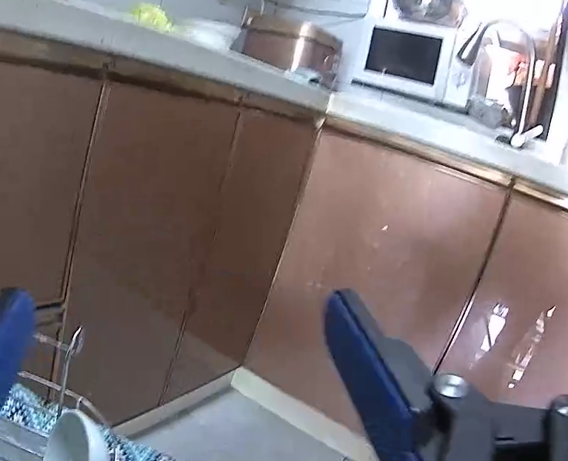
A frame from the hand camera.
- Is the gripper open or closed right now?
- Open
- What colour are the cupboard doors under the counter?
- Reddish brown
- Estimate the distance between the camera and the surface at (84, 78).
- 45.9cm
- How far from the camera would you say the spot located at (69, 459) is?
- 16.5cm
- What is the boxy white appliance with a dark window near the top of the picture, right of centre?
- It looks like a microwave oven sitting on the counter.
